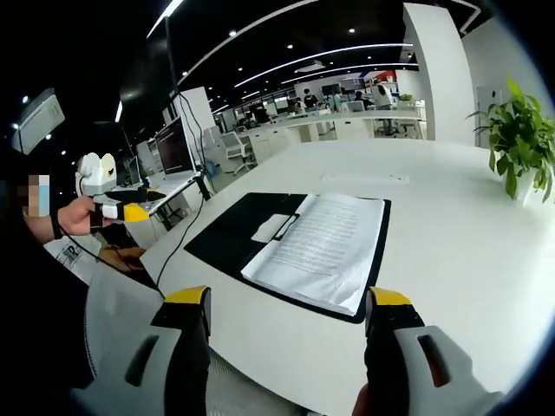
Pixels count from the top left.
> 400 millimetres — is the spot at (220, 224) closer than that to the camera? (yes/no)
No.
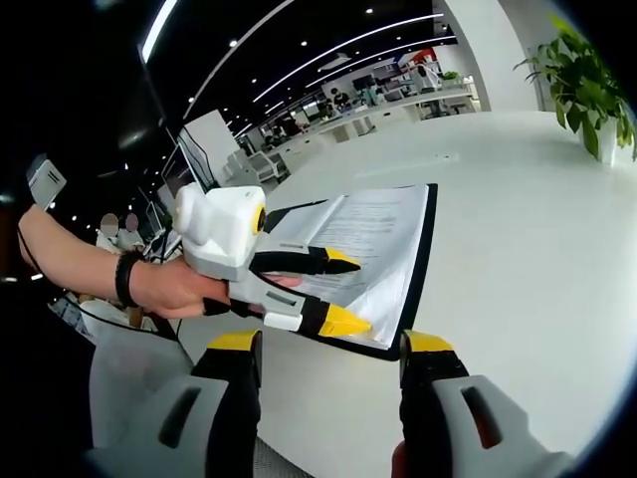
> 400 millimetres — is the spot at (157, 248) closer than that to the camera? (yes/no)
No.
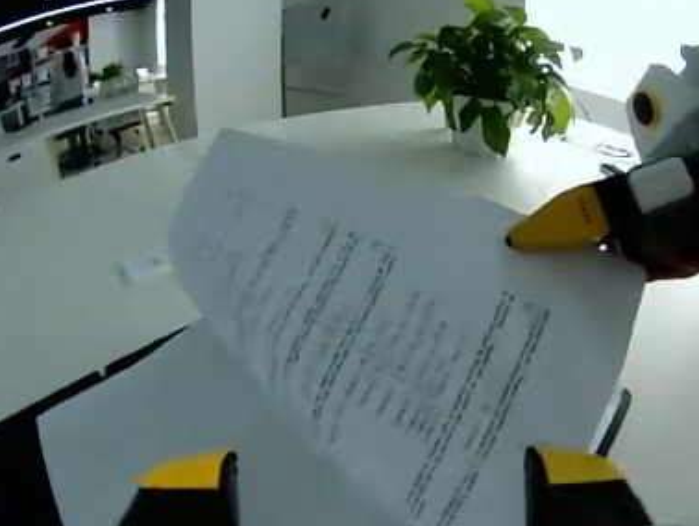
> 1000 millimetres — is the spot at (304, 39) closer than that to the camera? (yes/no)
No.
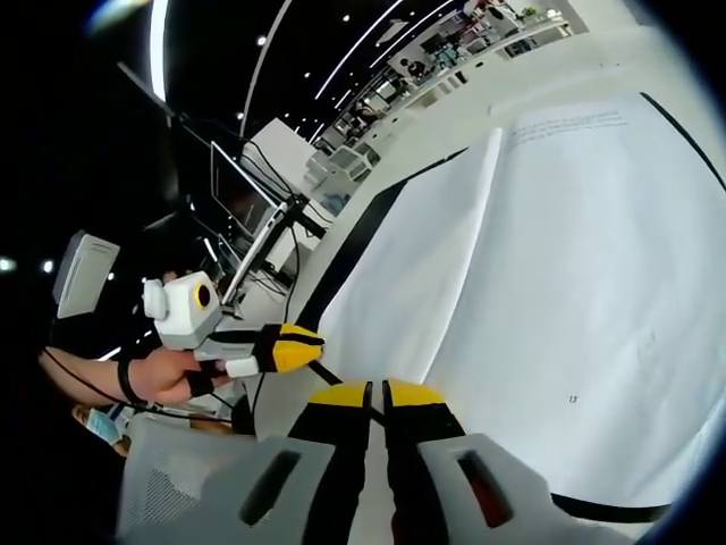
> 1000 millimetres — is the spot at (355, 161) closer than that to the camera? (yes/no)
No.
